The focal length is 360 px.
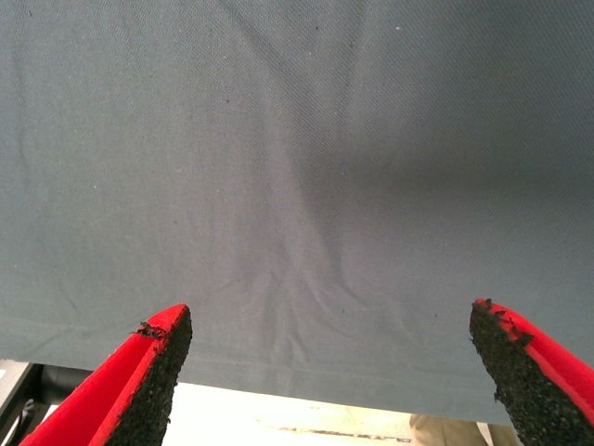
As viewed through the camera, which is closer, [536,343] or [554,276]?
[536,343]

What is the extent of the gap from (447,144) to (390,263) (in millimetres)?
79

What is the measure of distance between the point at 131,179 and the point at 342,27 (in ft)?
0.425

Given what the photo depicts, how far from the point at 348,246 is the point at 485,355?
11.9 cm

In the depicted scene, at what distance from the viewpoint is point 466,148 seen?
166 mm

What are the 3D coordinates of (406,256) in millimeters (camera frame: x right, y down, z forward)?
(61, 22, 208)

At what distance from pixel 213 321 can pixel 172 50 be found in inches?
7.11

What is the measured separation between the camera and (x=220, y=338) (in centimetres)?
27.0

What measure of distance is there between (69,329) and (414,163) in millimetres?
281

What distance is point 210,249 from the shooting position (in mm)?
214

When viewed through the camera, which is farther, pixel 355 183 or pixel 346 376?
pixel 346 376

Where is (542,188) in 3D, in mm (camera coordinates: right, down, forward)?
(120, -15, 176)

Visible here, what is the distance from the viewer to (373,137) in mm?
166

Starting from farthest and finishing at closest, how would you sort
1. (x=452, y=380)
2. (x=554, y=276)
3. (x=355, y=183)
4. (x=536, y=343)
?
(x=452, y=380) → (x=554, y=276) → (x=355, y=183) → (x=536, y=343)

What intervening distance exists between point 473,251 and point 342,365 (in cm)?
14.1

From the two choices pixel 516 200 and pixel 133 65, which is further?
pixel 516 200

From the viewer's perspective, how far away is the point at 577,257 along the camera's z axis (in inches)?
7.92

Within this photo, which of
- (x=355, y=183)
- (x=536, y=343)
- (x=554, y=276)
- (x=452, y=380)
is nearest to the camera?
(x=536, y=343)

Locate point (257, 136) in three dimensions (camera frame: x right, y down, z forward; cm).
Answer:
(-2.1, -3.9, 16.9)

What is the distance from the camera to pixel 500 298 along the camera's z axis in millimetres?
224

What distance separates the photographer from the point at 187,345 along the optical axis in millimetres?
92

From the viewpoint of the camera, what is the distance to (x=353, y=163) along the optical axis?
17.4 centimetres

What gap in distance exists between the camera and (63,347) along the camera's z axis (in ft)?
0.953
